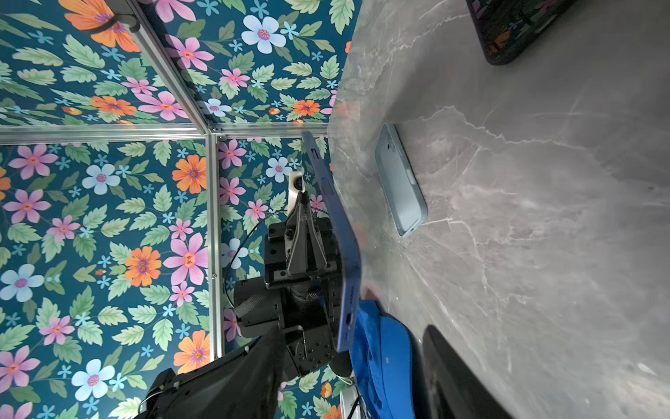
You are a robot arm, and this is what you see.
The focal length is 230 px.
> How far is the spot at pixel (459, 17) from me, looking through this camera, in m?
0.213 metres
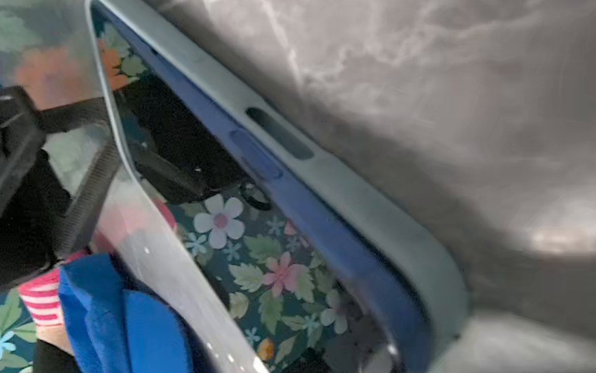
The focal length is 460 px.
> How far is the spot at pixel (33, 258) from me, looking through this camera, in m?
0.208 metres
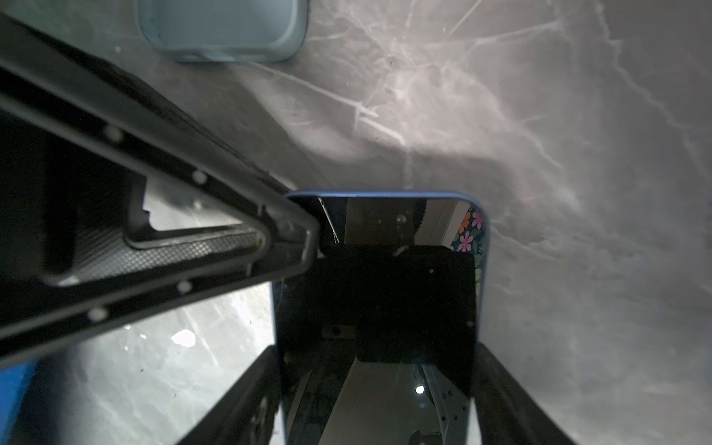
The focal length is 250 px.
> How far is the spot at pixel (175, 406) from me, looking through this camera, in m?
0.136 metres
